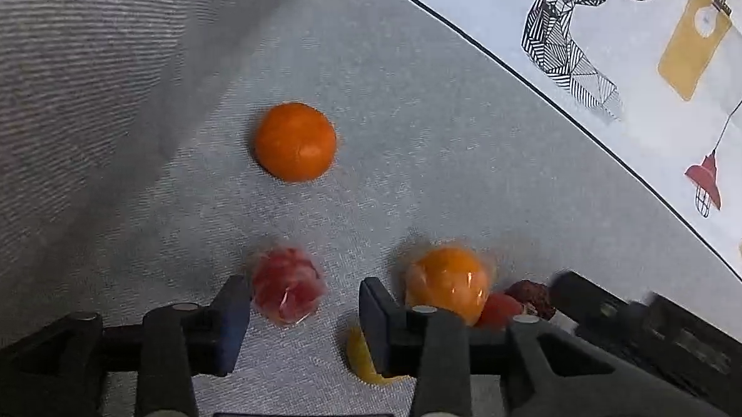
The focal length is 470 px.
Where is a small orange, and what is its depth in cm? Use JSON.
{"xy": [294, 139], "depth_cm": 21.0}
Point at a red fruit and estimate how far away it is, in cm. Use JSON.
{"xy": [287, 286], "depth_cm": 17.8}
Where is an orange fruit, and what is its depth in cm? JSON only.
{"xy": [450, 277], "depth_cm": 19.6}
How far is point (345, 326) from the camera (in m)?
0.203
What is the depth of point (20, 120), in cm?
7.4
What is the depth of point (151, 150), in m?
0.177
